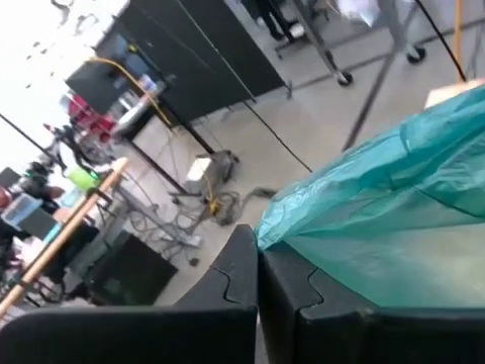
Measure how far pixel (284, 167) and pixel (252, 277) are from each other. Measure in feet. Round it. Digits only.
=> 8
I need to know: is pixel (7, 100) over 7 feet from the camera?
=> yep
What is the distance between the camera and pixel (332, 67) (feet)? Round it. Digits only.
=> 9
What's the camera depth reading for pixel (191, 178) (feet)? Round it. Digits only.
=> 10
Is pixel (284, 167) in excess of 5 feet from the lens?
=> yep
